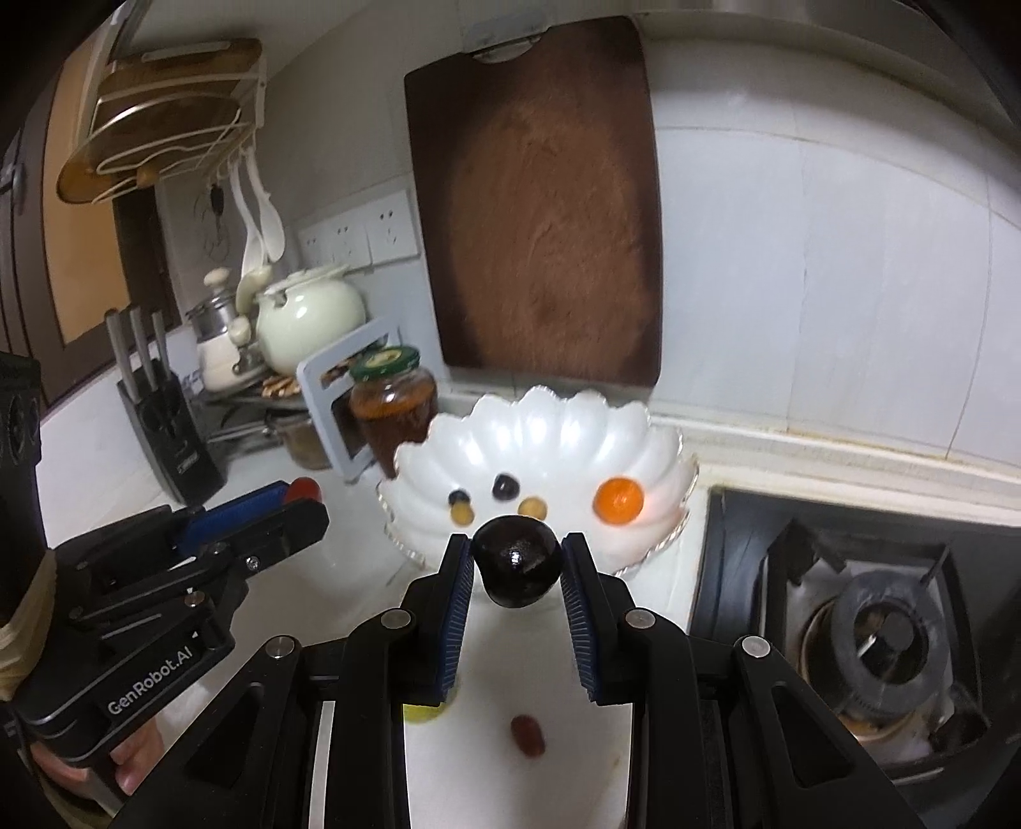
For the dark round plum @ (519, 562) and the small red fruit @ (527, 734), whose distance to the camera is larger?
The small red fruit.
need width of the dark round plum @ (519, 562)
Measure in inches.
Approximately 1.0 in.
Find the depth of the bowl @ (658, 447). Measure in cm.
Approximately 37.6 cm.
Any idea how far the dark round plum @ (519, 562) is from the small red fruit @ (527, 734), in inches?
Approximately 6.7 in.
